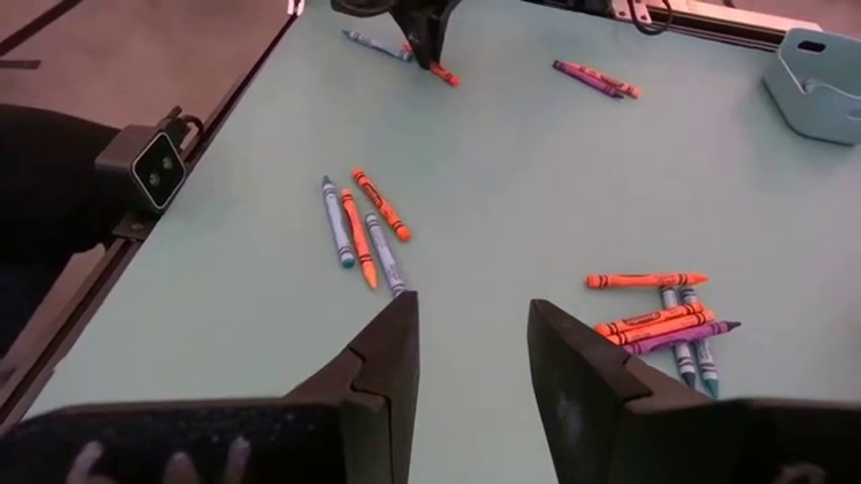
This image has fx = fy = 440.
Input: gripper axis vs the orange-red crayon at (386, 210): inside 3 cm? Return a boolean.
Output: false
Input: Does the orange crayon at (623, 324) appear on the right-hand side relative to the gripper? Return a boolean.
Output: true
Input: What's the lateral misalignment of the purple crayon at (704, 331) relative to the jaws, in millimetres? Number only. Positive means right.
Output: 173
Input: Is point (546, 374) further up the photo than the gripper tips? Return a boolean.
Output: false
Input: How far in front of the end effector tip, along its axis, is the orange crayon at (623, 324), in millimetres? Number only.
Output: 167
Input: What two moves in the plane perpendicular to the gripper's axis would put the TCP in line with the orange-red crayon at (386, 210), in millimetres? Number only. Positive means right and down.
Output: -51, 39
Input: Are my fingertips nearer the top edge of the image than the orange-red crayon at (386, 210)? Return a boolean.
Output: false
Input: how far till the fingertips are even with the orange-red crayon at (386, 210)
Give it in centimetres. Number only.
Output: 23.1
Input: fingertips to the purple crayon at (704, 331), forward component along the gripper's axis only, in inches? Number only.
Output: 6.4
